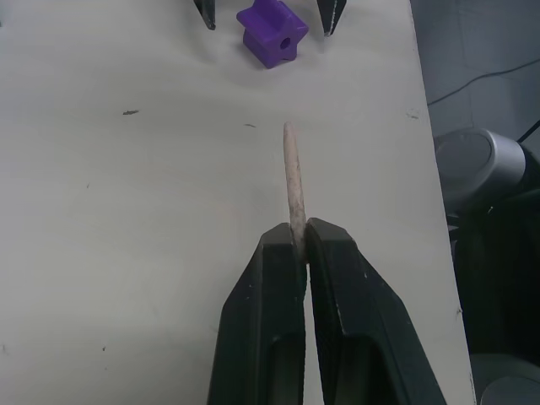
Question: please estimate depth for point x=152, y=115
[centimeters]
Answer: 16.8 centimeters

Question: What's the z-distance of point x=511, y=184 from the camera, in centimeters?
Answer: 32.2 centimeters

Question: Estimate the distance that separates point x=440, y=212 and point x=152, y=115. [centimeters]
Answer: 14.9 centimeters

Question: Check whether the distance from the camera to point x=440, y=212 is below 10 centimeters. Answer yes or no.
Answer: no

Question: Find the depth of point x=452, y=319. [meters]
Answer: 0.135 meters

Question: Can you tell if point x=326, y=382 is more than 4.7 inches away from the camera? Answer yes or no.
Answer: no

